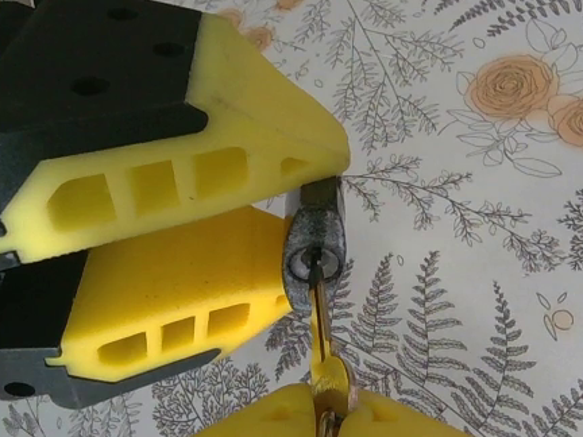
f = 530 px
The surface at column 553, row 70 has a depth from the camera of 240 mm.
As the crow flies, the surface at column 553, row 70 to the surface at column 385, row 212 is 104 mm.
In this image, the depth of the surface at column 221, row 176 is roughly 97 mm.
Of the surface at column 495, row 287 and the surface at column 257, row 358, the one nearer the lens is the surface at column 495, row 287.
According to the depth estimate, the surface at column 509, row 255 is 207 mm from the camera.
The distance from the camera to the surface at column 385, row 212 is 242 mm.
